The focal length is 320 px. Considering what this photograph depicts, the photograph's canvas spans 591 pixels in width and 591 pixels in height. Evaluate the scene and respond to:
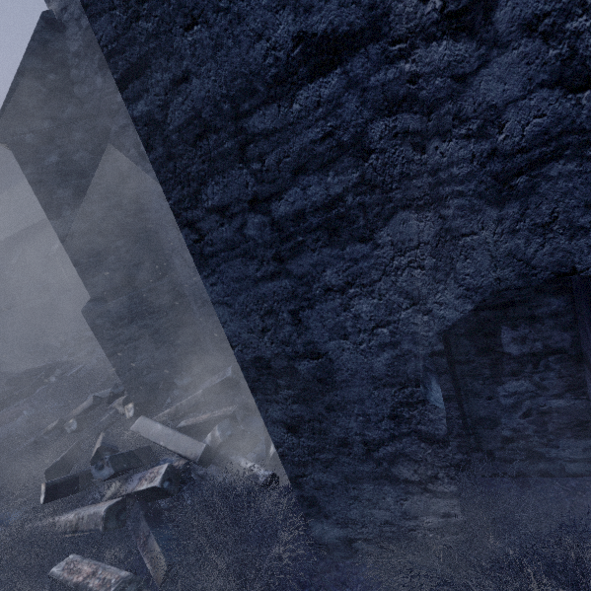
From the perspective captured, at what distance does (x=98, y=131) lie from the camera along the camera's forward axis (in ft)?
14.8

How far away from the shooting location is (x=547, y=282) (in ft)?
6.88

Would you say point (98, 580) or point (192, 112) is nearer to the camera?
point (192, 112)

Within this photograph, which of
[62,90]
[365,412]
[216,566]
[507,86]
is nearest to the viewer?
[507,86]

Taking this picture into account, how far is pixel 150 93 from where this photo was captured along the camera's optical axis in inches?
63.6

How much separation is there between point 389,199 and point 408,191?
9 cm

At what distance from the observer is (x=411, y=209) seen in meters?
1.47

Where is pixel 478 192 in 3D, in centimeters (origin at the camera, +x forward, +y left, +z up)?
(138, -79, 44)

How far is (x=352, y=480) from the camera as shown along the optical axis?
2147 mm

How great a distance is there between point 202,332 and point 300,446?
3.54 meters

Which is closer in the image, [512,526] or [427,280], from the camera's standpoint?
[427,280]

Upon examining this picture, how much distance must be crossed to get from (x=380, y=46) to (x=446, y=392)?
7.00 ft

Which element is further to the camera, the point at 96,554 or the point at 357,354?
the point at 96,554

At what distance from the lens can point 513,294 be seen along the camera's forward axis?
7.14 ft

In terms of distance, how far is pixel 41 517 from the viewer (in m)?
3.58

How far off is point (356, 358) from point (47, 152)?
16.9 feet

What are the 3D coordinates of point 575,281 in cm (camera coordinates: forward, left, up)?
(201, -175, 9)

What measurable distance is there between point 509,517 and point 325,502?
3.88 ft

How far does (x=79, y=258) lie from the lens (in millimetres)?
4630

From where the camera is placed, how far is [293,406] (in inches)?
81.4

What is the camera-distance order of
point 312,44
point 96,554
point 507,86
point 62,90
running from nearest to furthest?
point 507,86 < point 312,44 < point 96,554 < point 62,90

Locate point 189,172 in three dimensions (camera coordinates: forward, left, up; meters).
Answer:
(1.71, 0.57, 0.67)

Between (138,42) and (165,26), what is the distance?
170 millimetres
